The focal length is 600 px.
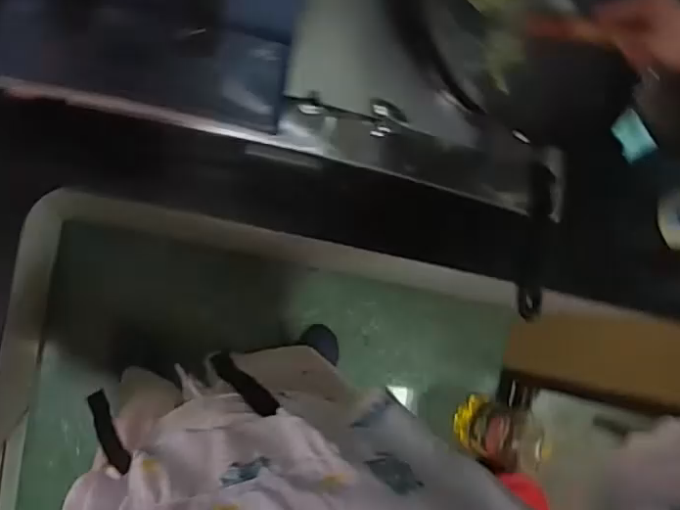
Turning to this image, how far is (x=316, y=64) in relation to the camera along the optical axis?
0.755 m

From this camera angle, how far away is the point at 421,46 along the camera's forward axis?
783 mm

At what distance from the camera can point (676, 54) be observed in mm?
438

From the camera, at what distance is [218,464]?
395 millimetres

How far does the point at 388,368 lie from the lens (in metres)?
1.719

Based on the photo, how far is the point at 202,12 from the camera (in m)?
0.385
